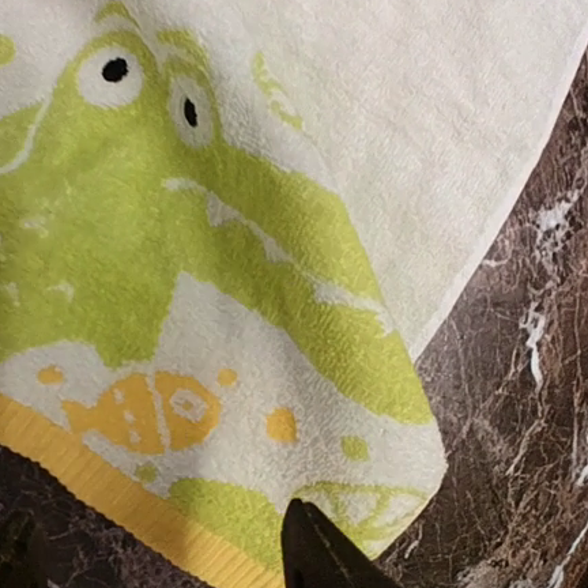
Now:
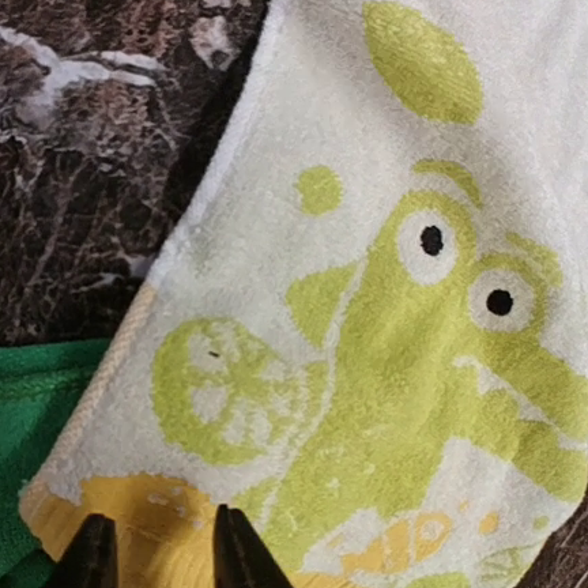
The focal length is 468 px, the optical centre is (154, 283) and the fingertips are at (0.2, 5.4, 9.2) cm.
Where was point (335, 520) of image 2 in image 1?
[26, 340]
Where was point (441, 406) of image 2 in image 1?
[158, 234]
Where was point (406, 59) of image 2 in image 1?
out of view
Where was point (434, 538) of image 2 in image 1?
[196, 419]
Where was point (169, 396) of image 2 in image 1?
out of view
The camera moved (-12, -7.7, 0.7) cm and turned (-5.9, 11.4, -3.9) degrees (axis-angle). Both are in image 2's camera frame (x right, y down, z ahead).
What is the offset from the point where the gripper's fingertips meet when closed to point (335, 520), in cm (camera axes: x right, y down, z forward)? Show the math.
Match in image 1: (26, 340)
Lens distortion: too large to triangulate
Estimated depth ≈ 12.6 cm
Right of the camera ≈ 5.7 cm
Down from the camera ≈ 7.4 cm
Offset = (right, down, depth) − fingertips = (5.7, 7.4, 12.6) − (0.2, 5.4, 9.2) = (5.5, 2.0, 3.4) cm
Would the fingertips close on that exact spot? no
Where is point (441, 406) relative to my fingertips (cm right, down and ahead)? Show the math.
Match in image 1: (158, 234)
Lens distortion: too large to triangulate
Estimated depth ≈ 12.9 cm
Right of the camera ≈ 9.4 cm
Down from the camera ≈ 4.0 cm
Offset = (right, down, depth) − fingertips = (9.4, 4.0, 12.9) − (0.2, 5.4, 9.2) = (9.2, -1.4, 3.7) cm
Would the fingertips close on that exact spot? no
